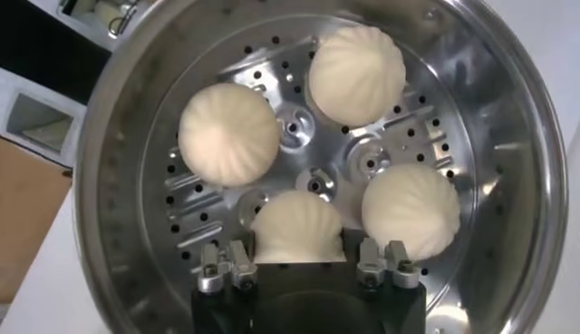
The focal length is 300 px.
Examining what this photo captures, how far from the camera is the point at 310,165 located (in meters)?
0.245

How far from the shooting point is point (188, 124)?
20.0 centimetres

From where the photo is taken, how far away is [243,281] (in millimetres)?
143

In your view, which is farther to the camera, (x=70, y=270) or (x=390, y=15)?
(x=70, y=270)

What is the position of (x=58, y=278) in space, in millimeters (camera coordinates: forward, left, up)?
(370, 292, -133)

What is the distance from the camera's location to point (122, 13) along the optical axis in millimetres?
959

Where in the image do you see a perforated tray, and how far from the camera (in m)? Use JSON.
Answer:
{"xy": [261, 83], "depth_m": 0.247}

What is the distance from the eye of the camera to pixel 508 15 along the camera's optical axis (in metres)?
0.421

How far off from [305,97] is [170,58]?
0.105m

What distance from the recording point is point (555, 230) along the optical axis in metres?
0.178

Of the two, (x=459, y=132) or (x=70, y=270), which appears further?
(x=70, y=270)

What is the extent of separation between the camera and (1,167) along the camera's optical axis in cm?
105.9

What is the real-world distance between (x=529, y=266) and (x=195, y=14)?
10.30 inches

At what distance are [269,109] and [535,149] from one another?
17.6cm

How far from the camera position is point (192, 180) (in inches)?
9.46

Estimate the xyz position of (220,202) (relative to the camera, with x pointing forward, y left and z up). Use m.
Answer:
(0.241, 0.058, -0.026)

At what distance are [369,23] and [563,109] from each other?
0.369 metres

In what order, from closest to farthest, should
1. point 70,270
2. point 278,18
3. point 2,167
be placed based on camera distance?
point 278,18, point 70,270, point 2,167
